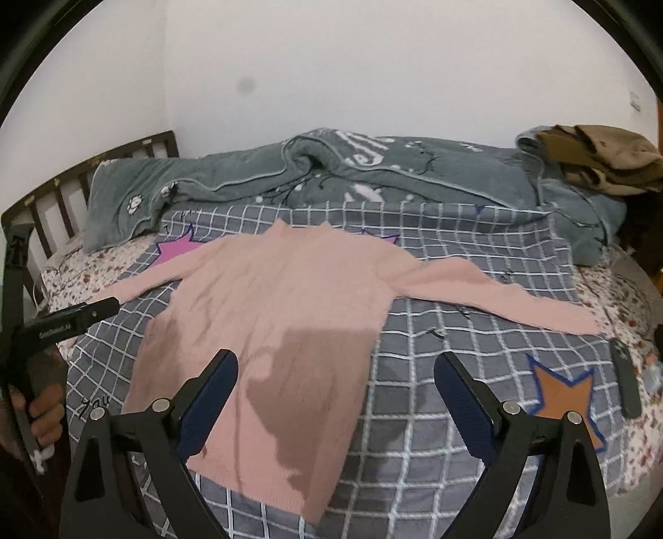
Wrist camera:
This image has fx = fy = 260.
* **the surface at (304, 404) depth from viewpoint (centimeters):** 23.4
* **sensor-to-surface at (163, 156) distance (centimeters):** 97.6
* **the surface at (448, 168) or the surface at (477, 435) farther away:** surface at (448, 168)
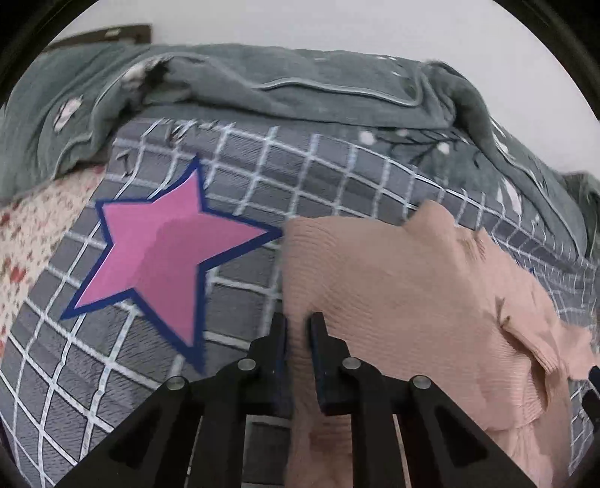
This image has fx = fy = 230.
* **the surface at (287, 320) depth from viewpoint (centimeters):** 11.5
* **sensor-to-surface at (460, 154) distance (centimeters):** 23.2
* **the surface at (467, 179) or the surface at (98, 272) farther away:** surface at (467, 179)
